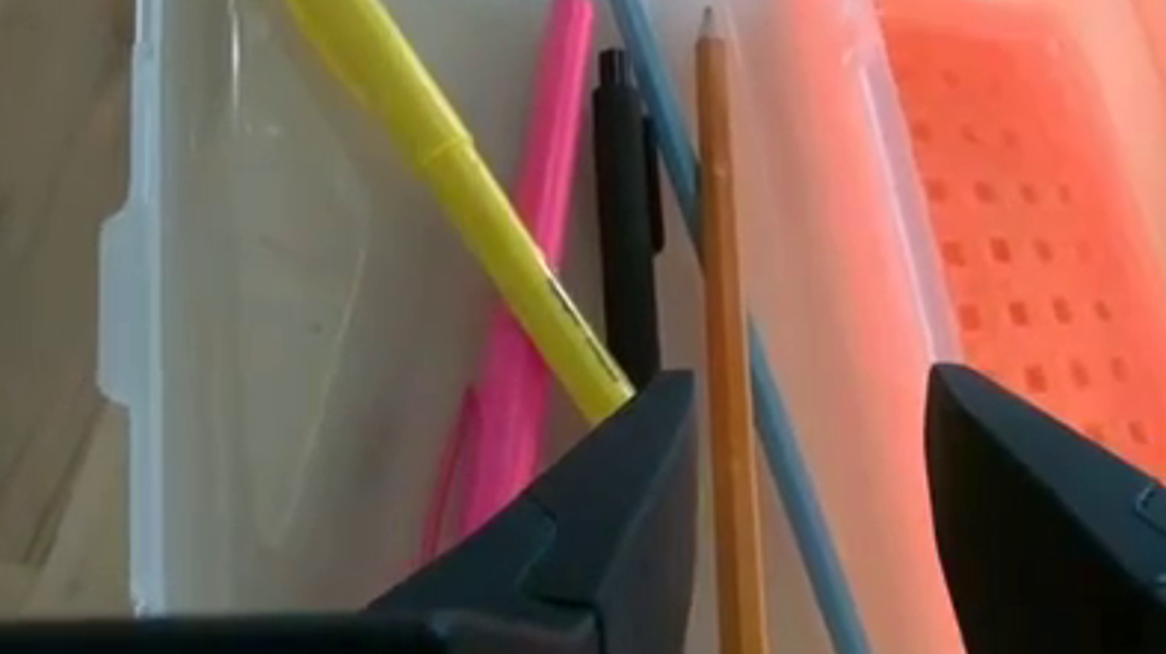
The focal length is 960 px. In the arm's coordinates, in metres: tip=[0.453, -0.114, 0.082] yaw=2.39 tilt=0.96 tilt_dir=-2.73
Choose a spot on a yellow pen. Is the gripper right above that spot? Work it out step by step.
Yellow pen: at (332, 1)
Where the gripper would land: (560, 526)
Error right in the picture ≈ -0.057 m
Error up in the picture ≈ 0.076 m
Picture right, in the arm's axes = (cos(yaw), sin(yaw)) = (cos(2.39), sin(2.39)) = (-0.731, 0.683)
Picture up, in the arm's axes = (-sin(yaw), cos(yaw)) = (-0.683, -0.731)
Move = error right × picture right + error up × picture up = -0.057 × (-0.731, 0.683) + 0.076 × (-0.683, -0.731) = (-0.010, -0.094) m
Goal = tip + move = (0.453, -0.114) + (-0.010, -0.094) = (0.443, -0.208) m
Distance to move = √((-0.010)² + (-0.094)²) = 0.095 m
Lined up (within 0.02 m)? 0.095 ≥ 0.02, so no
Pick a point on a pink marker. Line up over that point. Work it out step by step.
Pink marker: at (492, 457)
Where the gripper would land: (560, 526)
Error right in the picture ≈ -0.017 m
Error up in the picture ≈ 0.006 m
Picture right, in the arm's axes = (cos(yaw), sin(yaw)) = (cos(2.39), sin(2.39)) = (-0.731, 0.683)
Picture up, in the arm's axes = (-sin(yaw), cos(yaw)) = (-0.683, -0.731)
Move = error right × picture right + error up × picture up = -0.017 × (-0.731, 0.683) + 0.006 × (-0.683, -0.731) = (0.008, -0.016) m
Goal = tip + move = (0.453, -0.114) + (0.008, -0.016) = (0.461, -0.130) m
Distance to move = √(0.008² + (-0.016)²) = 0.018 m
Lined up before moving (within 0.02 m)? 0.018 < 0.02, so yes
